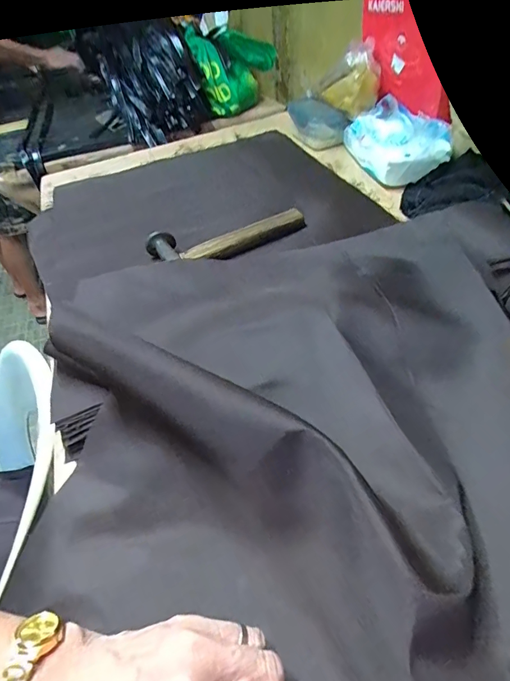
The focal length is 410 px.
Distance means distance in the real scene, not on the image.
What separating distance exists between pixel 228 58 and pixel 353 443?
113.6 centimetres

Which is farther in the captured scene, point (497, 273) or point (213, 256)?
point (213, 256)

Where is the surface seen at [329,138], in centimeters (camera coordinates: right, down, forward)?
(14.6, -39.2, 79.6)

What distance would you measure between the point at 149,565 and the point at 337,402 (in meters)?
0.191

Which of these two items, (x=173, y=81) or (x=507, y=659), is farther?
(x=173, y=81)

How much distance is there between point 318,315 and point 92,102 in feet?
4.000

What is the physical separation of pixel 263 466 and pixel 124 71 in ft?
3.982

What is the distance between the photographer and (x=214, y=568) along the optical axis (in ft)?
0.948

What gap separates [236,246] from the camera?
540 mm

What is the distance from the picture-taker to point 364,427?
13.09 inches

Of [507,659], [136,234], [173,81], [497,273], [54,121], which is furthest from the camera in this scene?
[54,121]

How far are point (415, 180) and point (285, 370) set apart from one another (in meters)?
0.456

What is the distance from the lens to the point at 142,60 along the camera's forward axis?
1.038 m

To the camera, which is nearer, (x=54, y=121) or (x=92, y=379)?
(x=92, y=379)

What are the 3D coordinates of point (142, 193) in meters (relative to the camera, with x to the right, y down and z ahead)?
(-0.173, -0.226, 0.635)

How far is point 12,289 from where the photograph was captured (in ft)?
6.887

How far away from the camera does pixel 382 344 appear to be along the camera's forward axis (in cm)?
39.1

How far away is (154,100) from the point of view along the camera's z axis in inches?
41.93

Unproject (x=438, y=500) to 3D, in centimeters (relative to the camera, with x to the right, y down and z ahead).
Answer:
(12.6, 10.9, 28.0)

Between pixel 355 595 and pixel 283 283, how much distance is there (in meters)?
0.300

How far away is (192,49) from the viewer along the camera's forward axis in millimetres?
1045

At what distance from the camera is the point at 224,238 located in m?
0.540

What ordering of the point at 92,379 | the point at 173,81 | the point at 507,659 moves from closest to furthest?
the point at 507,659, the point at 92,379, the point at 173,81
